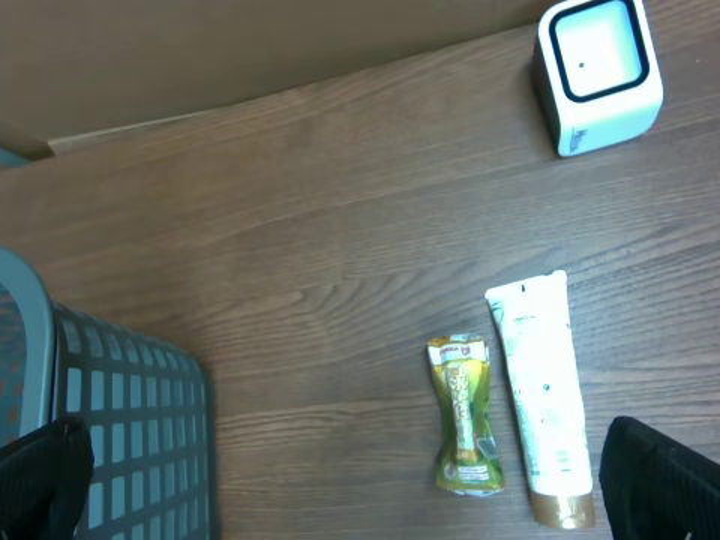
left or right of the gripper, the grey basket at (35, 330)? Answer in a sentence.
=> In this image, the grey basket at (35, 330) sits on the gripper's left.
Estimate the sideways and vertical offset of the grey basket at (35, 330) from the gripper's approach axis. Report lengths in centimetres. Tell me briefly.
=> It's 16.8cm to the left and 7.6cm down.
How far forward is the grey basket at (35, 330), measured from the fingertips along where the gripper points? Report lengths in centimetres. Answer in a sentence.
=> Only counting the approach direction, the grey basket at (35, 330) is forward of the fingertip plane by 15.6cm.
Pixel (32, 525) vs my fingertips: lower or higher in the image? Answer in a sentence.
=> Pixel (32, 525) is lower in the image.
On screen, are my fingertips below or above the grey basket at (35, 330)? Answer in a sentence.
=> The fingertips appear below the grey basket at (35, 330) in the picture.
